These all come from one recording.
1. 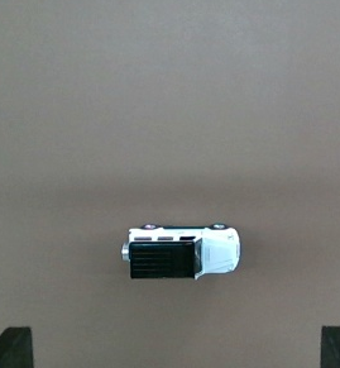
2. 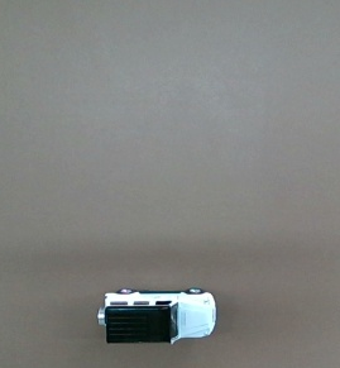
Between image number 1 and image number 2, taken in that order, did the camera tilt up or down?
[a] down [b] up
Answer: [b] up
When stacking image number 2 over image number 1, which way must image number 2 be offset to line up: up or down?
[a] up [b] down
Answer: [a] up
